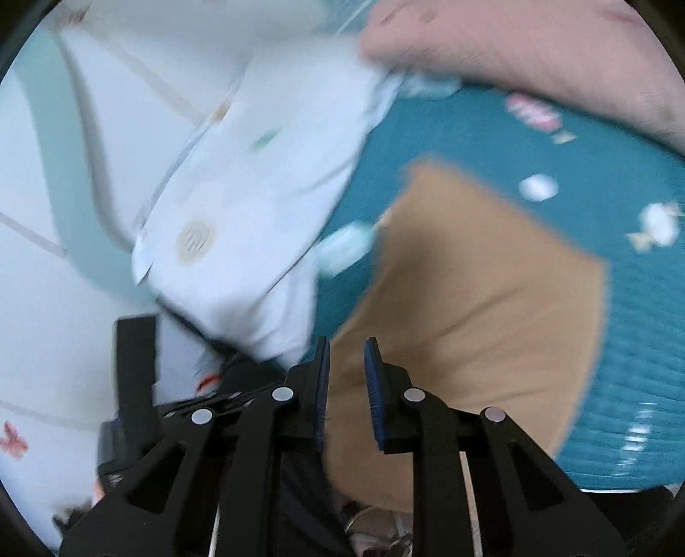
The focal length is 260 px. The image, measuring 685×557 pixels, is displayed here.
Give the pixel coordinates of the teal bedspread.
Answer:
(621, 343)

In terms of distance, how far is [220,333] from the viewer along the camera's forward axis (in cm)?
36.1

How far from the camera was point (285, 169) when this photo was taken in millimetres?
367

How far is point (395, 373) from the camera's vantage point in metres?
0.090

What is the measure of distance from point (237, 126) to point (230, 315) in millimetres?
381

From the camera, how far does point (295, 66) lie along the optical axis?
388mm

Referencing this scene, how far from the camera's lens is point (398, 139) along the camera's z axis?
1.244ft

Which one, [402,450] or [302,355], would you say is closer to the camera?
[402,450]

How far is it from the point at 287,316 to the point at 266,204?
16.6 cm

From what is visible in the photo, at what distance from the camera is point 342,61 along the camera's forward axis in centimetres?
35.1

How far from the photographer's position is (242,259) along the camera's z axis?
13.77 inches

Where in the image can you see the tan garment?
(471, 300)

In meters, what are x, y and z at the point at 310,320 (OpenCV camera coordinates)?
(-0.042, 0.053, 0.345)

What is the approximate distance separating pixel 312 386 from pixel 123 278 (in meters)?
0.524

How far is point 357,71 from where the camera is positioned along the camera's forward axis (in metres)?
0.347

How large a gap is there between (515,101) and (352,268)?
404 mm

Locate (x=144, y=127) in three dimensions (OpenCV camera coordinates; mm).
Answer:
(-403, -310, 355)

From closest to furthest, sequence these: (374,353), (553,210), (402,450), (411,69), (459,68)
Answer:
1. (402,450)
2. (374,353)
3. (553,210)
4. (459,68)
5. (411,69)

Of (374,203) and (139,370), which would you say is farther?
(374,203)
